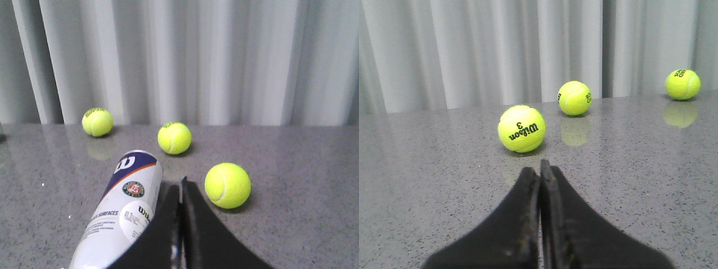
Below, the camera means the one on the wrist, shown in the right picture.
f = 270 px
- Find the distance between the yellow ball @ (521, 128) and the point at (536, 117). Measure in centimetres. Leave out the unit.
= 2.9
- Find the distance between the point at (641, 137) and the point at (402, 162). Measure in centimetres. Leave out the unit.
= 35.8
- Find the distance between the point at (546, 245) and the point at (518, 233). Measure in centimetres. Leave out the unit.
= 4.1
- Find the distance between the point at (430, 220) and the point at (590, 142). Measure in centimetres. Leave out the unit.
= 24.6
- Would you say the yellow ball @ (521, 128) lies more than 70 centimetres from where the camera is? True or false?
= False.
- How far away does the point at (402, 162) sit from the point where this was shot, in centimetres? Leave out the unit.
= 39.9
